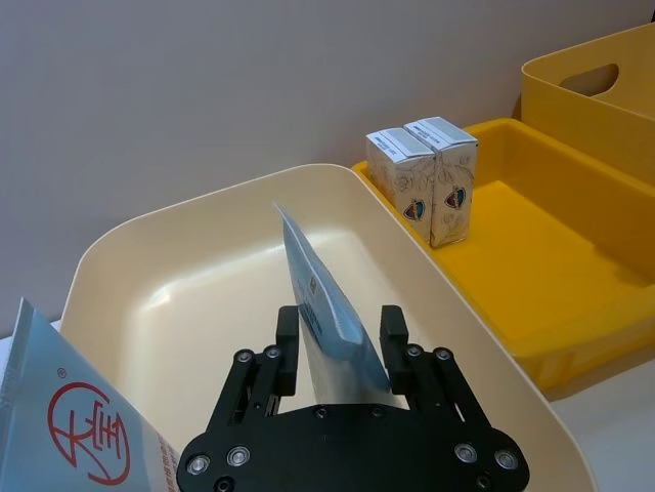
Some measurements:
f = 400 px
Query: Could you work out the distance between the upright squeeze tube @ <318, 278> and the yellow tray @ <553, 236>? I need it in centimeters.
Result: I'd say 30.2 cm.
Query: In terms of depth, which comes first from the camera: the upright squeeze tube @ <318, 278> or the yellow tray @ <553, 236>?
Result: The upright squeeze tube is the nearer one.
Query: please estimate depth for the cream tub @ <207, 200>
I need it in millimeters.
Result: Looks like 379 mm.
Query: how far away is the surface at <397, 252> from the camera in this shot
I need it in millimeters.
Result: It's roughly 311 mm from the lens.
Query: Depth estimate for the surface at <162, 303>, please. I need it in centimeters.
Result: Looks like 38.9 cm.
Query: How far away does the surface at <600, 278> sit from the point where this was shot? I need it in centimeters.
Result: 32.2 cm, roughly.
